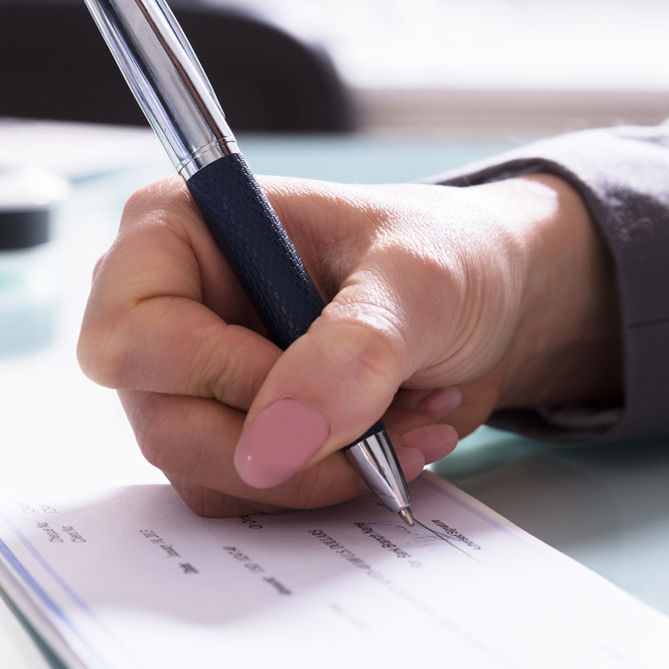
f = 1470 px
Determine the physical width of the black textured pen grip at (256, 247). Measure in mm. 12 millimetres
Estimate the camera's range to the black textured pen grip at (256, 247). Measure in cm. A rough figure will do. About 27 centimetres from the camera.
